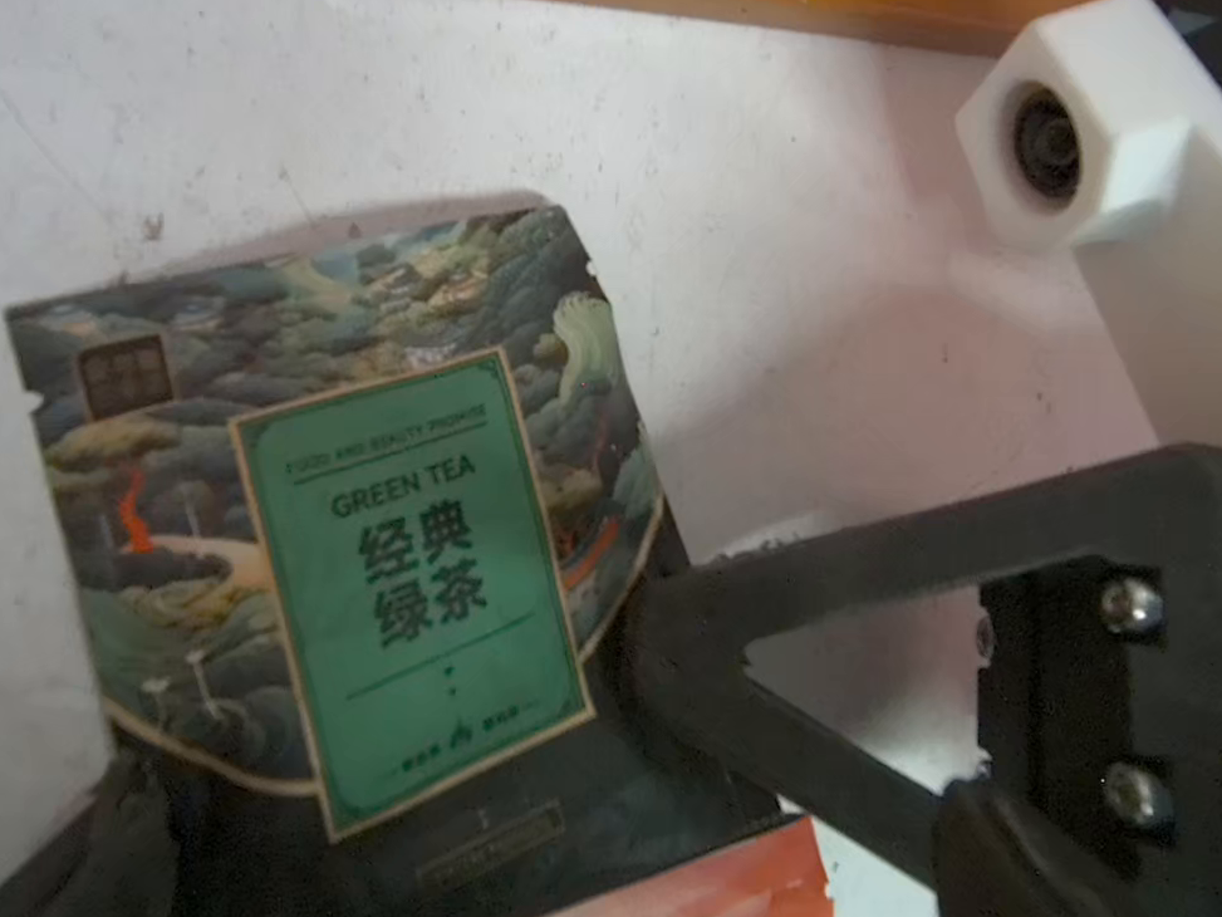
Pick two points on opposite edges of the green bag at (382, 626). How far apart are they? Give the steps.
Real span ≈ 8.1 cm
Edge pixels: (103, 697), (680, 552)
Span in the image = √((680 − 103)² + (697 − 552)²) = 595 px
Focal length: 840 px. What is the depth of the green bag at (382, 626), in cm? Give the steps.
Depth = focal length × real span / span in the image = 840 × 8.1 / 595 = 11.4 cm
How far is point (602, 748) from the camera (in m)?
0.122
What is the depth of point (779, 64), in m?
0.168
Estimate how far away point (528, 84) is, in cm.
13.6
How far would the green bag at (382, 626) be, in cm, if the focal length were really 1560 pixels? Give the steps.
Depth = focal length × real span / span in the image = 1560 × 8.1 / 595 = 21.2 cm
